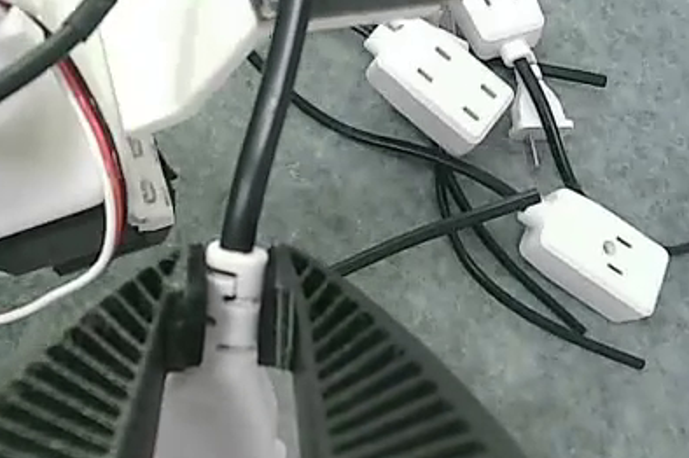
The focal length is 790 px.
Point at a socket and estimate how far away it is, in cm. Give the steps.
Pixel: (438, 77)
Opposite edges: (401, 114), (467, 46)
Span in pixels = sqrt((467 - 401)**2 + (114 - 46)**2) = 95 px
Real span ~ 3.6 cm
Depth = focal length * real span / span in pixels = 790 * 3.6 / 95 = 29.9 cm
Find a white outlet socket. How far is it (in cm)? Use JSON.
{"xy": [221, 404], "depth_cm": 12.9}
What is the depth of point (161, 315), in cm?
10.9
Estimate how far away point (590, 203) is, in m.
0.291
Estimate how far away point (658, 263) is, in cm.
28.8
